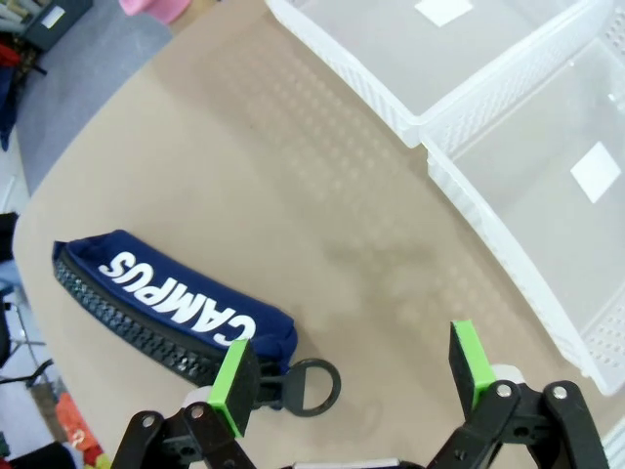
Q: What depth does the camera see the surface at (x=435, y=235) at? Tell me briefly.
A: It's roughly 10.2 inches from the lens.
Q: What depth does the camera see the bench near (x=322, y=195) at? Tell me briefly.
A: It's roughly 11.0 inches from the lens.
Q: What depth does the camera see the surface at (x=81, y=90) at? Tell me briefly.
A: It's roughly 61.9 inches from the lens.
